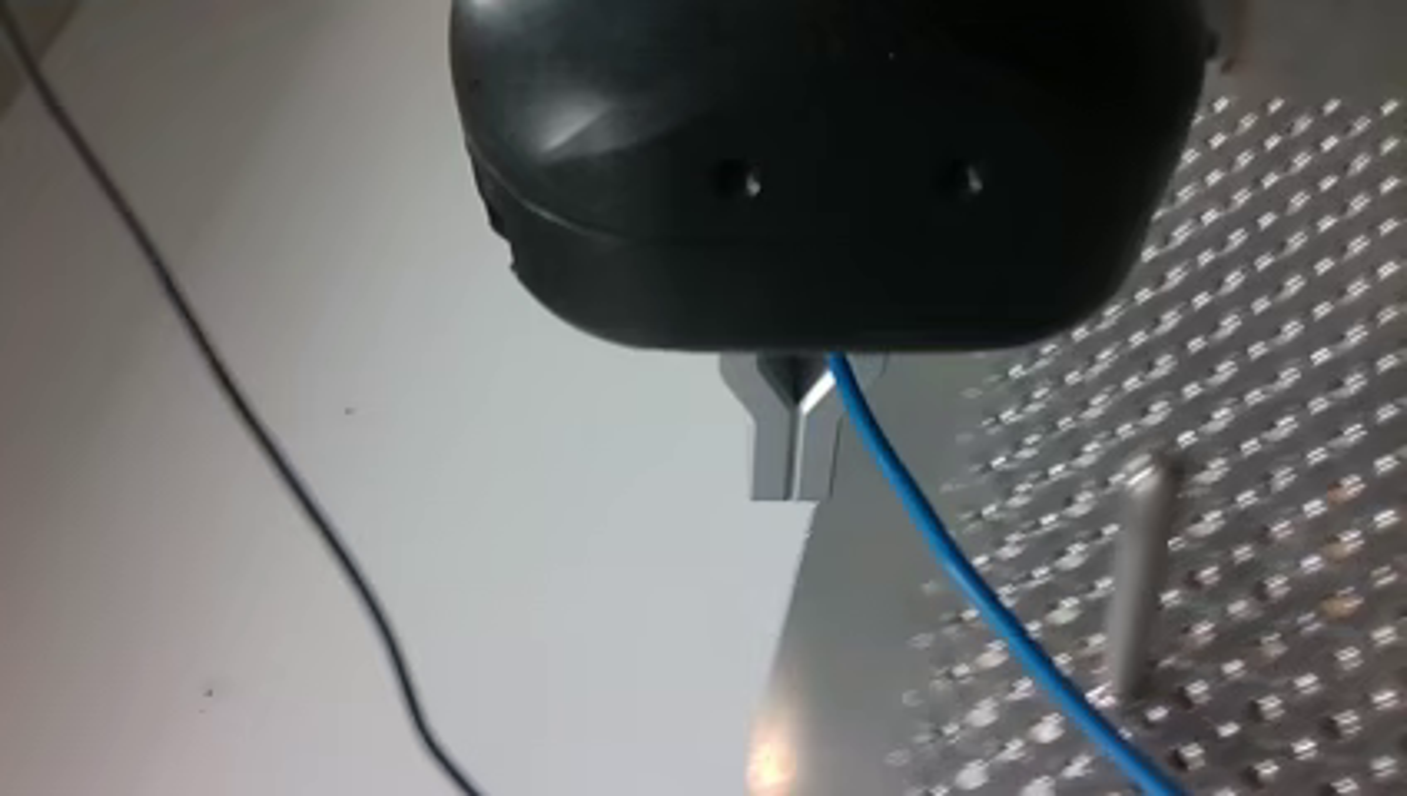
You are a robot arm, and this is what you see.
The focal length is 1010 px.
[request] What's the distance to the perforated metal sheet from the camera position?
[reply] 36.5 cm.
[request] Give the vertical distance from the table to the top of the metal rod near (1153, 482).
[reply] 16.6 cm.
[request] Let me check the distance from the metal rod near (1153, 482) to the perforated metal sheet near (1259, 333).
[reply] 21.1 cm.
